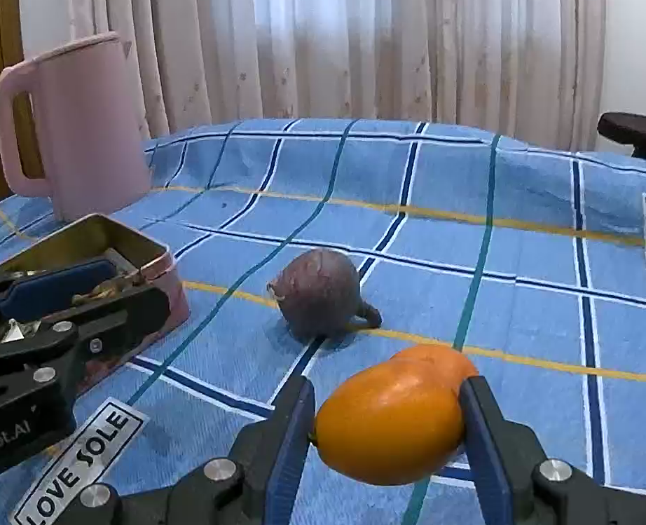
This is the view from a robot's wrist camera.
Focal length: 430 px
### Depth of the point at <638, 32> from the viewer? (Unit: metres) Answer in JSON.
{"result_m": 1.618}

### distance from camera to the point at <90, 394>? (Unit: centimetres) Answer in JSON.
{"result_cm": 21.8}

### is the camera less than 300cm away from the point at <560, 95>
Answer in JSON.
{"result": true}

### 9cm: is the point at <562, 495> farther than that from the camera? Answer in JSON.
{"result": false}

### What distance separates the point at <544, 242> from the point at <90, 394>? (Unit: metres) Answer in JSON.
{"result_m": 0.338}

